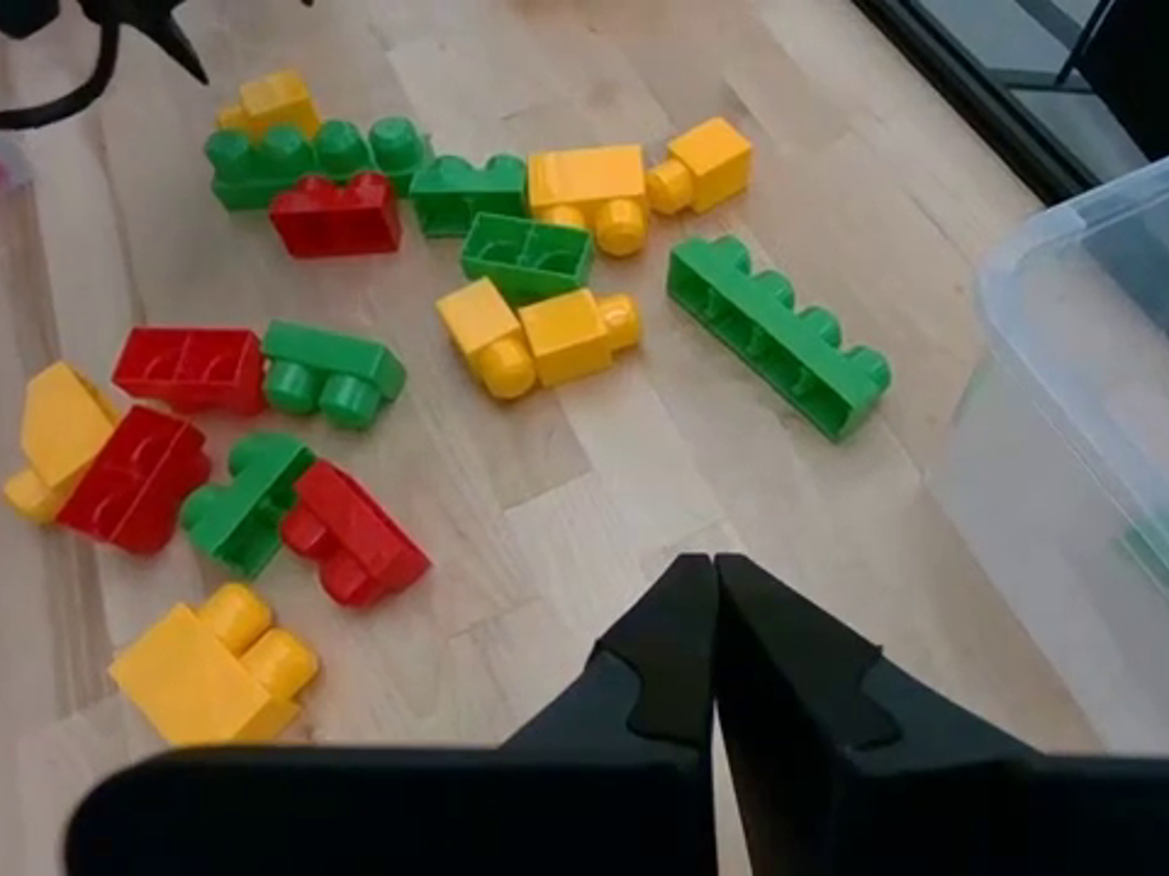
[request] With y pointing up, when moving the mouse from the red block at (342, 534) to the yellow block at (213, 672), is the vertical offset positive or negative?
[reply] negative
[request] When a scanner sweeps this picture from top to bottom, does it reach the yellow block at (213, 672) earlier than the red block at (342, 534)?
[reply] no
